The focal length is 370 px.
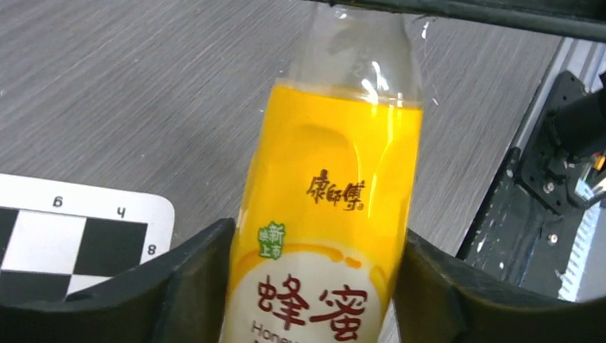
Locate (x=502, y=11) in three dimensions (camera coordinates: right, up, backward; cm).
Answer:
(4.4, 3.5, -8.1)

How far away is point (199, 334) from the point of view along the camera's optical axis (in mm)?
91

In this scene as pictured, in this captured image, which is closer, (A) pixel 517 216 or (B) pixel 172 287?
(B) pixel 172 287

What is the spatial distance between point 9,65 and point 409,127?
285 mm

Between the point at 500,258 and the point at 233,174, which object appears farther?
the point at 500,258

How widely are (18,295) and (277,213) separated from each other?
209 mm

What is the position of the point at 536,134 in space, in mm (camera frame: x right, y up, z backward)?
(261, 41, -406)

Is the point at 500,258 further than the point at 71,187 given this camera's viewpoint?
Yes

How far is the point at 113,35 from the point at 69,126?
0.265 feet

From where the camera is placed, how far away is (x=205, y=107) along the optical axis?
0.977 feet

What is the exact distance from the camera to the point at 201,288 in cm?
9.3

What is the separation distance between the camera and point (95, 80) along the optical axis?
0.276 m

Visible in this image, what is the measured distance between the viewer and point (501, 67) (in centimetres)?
43.7

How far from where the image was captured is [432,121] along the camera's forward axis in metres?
0.373

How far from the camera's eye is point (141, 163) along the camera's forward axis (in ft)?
0.880

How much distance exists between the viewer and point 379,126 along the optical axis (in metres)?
0.097

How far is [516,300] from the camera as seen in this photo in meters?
0.066

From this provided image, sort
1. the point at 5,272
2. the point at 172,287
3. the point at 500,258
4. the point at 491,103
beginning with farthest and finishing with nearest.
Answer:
the point at 491,103
the point at 500,258
the point at 5,272
the point at 172,287

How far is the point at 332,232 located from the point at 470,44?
16.40 inches

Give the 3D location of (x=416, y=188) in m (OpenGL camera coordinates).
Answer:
(0.105, -0.016, -0.340)

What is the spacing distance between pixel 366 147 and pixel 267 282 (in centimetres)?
4.5

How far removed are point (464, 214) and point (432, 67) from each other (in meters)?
0.160

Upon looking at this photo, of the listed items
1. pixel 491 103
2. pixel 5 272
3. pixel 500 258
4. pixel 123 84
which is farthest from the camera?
pixel 491 103
